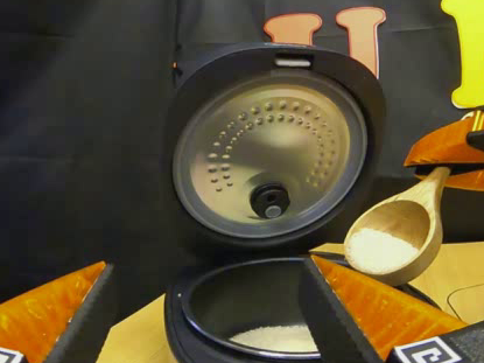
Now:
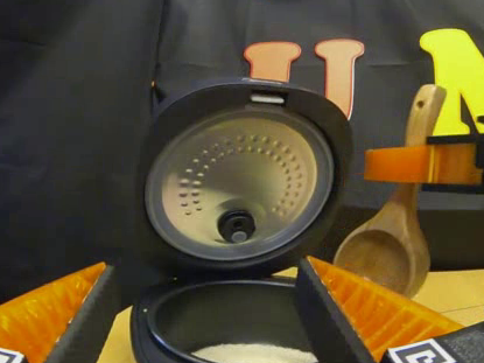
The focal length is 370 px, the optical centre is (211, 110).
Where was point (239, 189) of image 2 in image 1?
[270, 161]
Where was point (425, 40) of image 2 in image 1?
[445, 3]
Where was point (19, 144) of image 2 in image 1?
[44, 135]
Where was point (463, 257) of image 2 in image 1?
out of view
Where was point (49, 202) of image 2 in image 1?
[79, 192]
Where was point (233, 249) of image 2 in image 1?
[268, 225]
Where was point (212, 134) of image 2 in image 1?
[237, 105]
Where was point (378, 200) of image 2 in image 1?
[411, 171]
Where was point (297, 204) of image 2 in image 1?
[332, 173]
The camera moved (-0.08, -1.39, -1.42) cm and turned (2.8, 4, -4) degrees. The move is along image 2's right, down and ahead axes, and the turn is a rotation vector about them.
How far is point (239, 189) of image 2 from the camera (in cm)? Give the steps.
Match in image 1: (270, 161)
Lens distortion: too large to triangulate
Depth by eye ~ 35.8 cm
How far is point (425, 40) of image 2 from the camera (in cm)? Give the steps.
Match in image 1: (445, 3)
Lens distortion: too large to triangulate
Depth by eye ~ 72.5 cm
